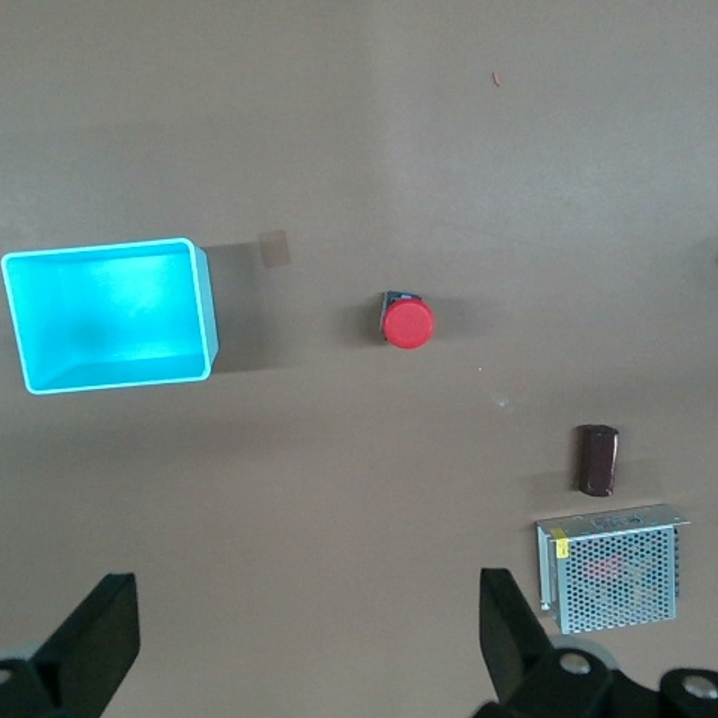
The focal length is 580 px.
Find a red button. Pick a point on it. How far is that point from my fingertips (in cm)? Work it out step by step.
Where the fingertips would meet: pixel (312, 584), depth: about 16.4 cm
Red button: pixel (409, 317), depth: about 43.6 cm
Ahead = object depth - fingertip depth = 43.6 - 16.4 = 27.2 cm
Right of the fingertips: about 5.6 cm
Down from the fingertips: about -9.8 cm
Straight-line distance = sqrt(ahead^2 + right^2 + down^2) = sqrt(27.2^2 + 5.6^2 + (-9.8)^2) = 29.4 cm
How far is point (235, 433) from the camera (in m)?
0.529
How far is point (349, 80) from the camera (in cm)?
47.1
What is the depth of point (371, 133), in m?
0.480
